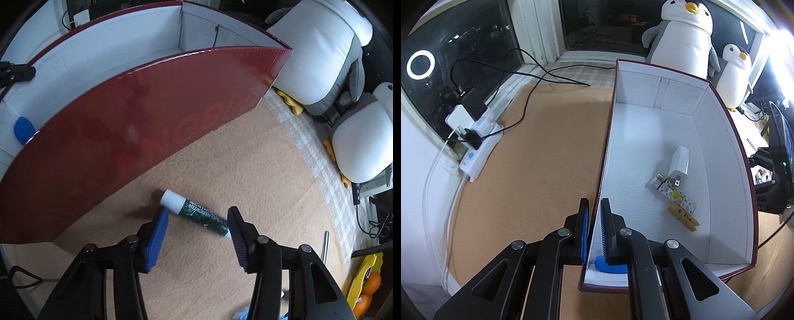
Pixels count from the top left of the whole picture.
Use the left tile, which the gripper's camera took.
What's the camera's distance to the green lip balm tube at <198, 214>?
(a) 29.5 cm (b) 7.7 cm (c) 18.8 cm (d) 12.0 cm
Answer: d
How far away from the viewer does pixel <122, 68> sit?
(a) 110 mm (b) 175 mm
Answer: b
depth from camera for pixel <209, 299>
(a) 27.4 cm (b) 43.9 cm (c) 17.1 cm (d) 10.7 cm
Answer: d
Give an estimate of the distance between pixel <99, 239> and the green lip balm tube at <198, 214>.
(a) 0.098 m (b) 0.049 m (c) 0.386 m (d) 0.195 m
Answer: a
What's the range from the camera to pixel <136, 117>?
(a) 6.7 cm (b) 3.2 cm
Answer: a
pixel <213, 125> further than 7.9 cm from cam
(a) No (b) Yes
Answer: b
